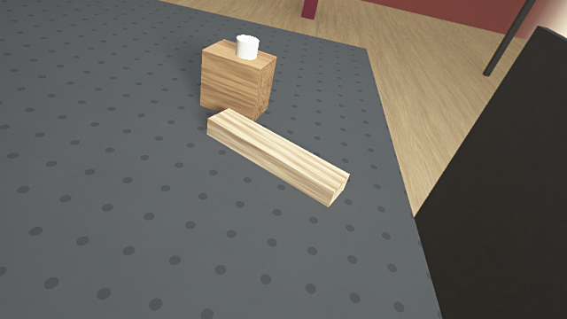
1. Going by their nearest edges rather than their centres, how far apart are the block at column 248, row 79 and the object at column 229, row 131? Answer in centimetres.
1.4
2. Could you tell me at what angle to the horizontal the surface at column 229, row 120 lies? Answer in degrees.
0
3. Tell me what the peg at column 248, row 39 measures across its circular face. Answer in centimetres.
2.4
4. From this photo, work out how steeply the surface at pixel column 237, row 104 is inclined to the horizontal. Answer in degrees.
90
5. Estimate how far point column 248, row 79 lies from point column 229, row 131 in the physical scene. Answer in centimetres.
6.4
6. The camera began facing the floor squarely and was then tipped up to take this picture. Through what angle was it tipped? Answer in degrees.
53
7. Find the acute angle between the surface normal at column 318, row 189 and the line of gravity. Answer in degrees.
89
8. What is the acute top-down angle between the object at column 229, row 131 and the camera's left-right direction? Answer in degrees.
34
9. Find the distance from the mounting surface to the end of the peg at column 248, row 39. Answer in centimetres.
1.8
